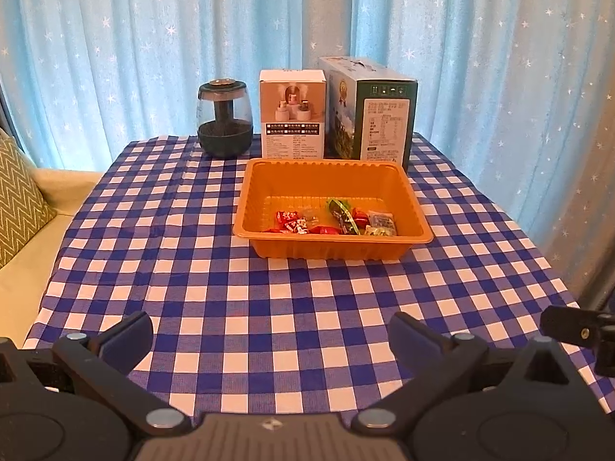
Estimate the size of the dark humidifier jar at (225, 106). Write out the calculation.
Physical size ≈ 17.6 cm
Edges: (225, 78), (225, 158)
Apparent size = 158 - 78 = 80 px
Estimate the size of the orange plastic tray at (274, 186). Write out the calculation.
Physical size ≈ 27.3 cm
Edges: (237, 208), (422, 210)
Apparent size = √((422 - 237)² + (210 - 208)²) = 185 px
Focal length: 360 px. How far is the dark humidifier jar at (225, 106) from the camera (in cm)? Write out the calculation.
Depth = focal length × physical size / apparent size = 360 × 17.6 / 80 = 79.2 cm
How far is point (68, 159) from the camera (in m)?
1.283
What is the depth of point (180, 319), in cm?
43.7
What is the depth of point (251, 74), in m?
0.974
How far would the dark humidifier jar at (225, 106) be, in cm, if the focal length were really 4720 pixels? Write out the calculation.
Depth = focal length × physical size / apparent size = 4720 × 17.6 / 80 = 1038.4 cm
